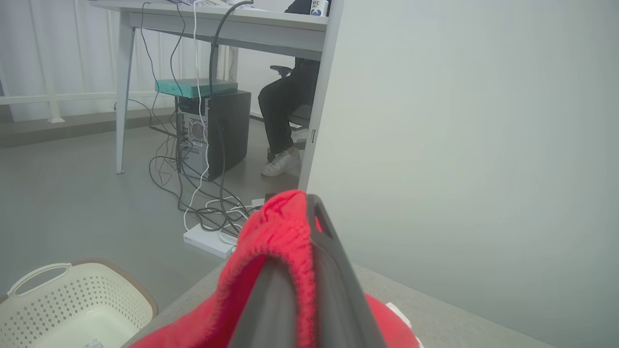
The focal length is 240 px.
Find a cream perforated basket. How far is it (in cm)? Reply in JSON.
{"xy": [87, 310], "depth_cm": 55.8}
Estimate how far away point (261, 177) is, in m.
1.55
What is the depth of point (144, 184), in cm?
120.5
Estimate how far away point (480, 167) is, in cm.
48.9
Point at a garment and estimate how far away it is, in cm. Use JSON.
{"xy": [288, 93], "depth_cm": 145.0}
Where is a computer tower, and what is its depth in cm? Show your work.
Pixel: (224, 107)
Endpoints: (213, 95), (214, 178)
Size in pixels = sqrt((214 - 213)^2 + (178 - 95)^2) = 83 px
True size: about 44.8 cm
Distance from the camera = focal length * true size / size in pixels = 240 * 44.8 / 83 = 129.5 cm
